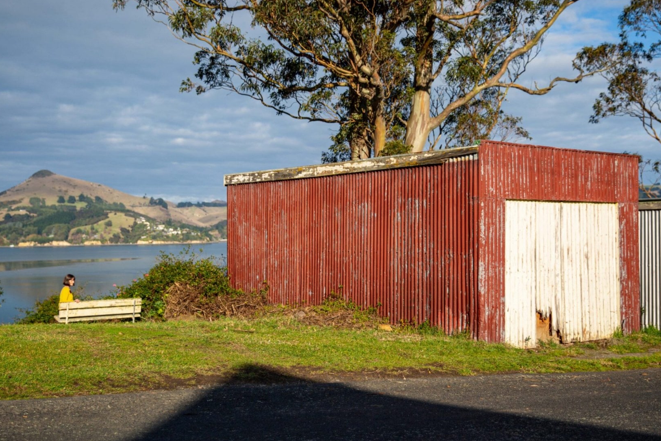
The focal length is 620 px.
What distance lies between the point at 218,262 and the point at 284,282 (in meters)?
3.22

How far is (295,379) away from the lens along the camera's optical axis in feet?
27.9

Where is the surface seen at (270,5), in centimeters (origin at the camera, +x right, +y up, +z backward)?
(-202, 731, -2121)

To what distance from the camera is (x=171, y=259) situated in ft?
55.1

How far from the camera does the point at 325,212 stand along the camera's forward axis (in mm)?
14917

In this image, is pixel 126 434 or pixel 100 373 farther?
pixel 100 373

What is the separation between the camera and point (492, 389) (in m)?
7.95

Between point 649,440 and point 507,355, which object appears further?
point 507,355

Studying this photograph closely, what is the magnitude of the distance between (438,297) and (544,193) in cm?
296

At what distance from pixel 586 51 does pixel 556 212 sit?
17.7m

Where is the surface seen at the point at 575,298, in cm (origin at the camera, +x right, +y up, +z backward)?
(508, -161, -1283)

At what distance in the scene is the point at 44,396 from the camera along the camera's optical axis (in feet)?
23.1

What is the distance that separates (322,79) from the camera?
2433 cm

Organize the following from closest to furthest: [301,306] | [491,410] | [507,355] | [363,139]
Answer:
[491,410], [507,355], [301,306], [363,139]

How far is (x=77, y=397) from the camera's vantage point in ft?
23.0

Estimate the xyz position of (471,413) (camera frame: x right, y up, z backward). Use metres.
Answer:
(1.51, -2.06, -6.62)

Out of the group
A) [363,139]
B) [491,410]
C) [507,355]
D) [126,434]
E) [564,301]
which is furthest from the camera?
[363,139]

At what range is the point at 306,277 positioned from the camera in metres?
15.2

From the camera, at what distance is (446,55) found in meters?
24.7

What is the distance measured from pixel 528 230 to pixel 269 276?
6874 mm

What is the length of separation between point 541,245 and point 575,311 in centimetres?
169

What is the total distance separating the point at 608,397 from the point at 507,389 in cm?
120

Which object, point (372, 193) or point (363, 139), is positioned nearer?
point (372, 193)
